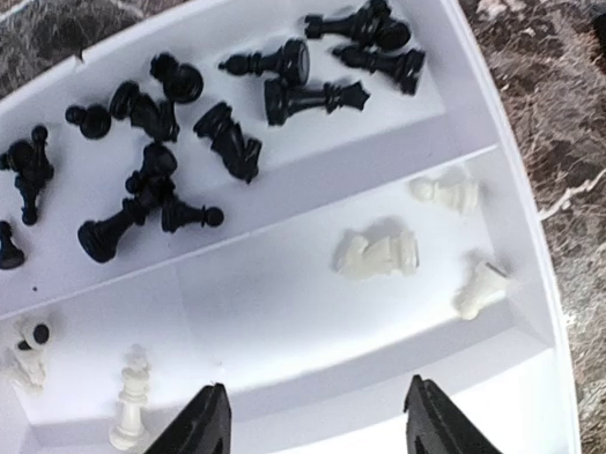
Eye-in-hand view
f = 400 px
Operator: For the next grasp on the white tray near (x=527, y=352), shift left or shift right?
Robot: right
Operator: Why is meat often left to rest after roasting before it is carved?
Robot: Resting helps the meat keep more of its juices when it is cut.
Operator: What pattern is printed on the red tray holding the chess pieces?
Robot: The tray isn't red; it's plain white.
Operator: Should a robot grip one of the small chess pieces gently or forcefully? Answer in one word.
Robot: Gently
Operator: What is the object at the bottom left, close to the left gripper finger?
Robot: A white chess piece
